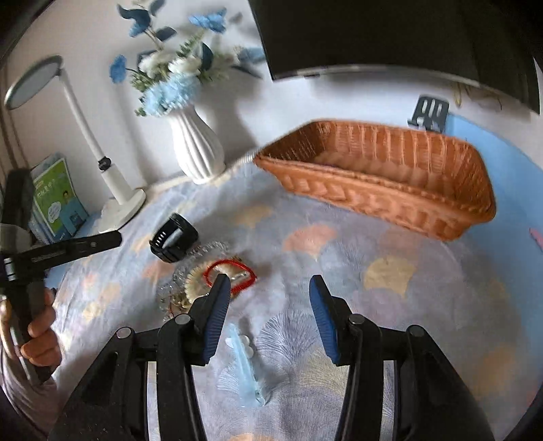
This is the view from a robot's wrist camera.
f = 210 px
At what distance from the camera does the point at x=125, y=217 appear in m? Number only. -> 0.38
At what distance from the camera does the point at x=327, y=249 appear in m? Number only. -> 0.20
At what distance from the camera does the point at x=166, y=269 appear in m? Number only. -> 0.24
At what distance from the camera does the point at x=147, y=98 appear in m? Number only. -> 0.26
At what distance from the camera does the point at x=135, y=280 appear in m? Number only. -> 0.24
